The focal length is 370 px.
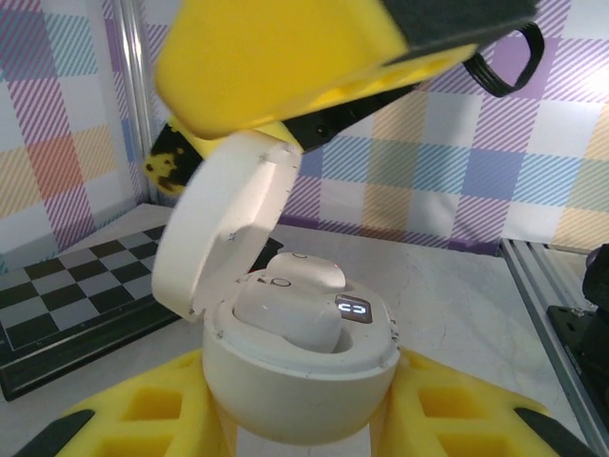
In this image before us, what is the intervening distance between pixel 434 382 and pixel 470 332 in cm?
45.1

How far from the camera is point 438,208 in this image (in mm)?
710

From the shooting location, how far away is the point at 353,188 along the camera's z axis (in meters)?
0.74

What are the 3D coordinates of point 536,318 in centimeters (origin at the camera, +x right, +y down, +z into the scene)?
(31.6, 11.8, 49.3)

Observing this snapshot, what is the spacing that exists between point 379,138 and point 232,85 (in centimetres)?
66.0

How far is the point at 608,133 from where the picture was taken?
1.939ft

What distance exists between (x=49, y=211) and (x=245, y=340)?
26.47 inches

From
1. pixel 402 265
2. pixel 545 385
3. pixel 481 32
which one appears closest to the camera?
pixel 481 32

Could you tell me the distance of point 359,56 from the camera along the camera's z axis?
0.05 m

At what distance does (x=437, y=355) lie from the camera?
42.6 centimetres

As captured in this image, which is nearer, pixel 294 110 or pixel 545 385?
pixel 294 110

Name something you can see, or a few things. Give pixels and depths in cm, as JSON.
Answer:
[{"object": "white charging case", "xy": [295, 381], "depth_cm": 5.6}]

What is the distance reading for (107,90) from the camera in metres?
0.69

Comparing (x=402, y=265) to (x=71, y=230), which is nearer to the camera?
(x=402, y=265)

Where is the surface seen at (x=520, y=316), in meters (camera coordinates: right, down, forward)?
(0.296, 0.116, 0.494)

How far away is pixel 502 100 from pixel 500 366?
0.43m

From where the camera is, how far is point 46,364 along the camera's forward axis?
14.54 inches

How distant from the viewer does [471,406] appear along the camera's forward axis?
0.06 m
